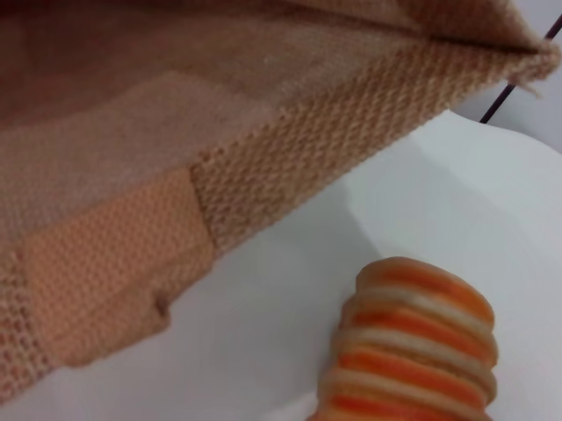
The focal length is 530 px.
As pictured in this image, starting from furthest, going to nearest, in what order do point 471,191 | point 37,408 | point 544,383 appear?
1. point 471,191
2. point 544,383
3. point 37,408

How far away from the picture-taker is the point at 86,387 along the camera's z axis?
18.0cm

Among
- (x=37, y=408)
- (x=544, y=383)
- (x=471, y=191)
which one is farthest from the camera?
(x=471, y=191)

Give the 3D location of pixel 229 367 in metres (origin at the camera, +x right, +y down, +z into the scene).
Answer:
(-0.021, 0.057, 0.195)

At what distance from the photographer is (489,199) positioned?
274 mm

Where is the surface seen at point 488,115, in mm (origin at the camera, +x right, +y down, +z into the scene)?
(120, -57, 318)

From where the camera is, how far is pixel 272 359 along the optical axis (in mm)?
200

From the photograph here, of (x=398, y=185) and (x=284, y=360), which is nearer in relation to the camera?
(x=284, y=360)

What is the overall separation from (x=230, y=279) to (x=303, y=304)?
3.1 centimetres

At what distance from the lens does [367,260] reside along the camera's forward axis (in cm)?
23.5

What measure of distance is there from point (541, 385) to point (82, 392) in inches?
7.00

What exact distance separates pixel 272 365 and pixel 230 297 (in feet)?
0.10

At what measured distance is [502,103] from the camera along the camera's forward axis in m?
0.31

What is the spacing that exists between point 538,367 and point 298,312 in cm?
10.5

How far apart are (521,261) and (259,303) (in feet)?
0.43

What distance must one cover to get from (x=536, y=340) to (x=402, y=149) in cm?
11.1

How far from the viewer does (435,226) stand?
255mm

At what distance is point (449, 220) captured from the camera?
0.851 feet

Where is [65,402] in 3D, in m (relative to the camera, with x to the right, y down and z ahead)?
(-0.073, 0.063, 0.176)

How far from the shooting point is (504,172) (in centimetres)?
28.9

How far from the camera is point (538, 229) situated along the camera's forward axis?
0.27 metres

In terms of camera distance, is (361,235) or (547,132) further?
(547,132)
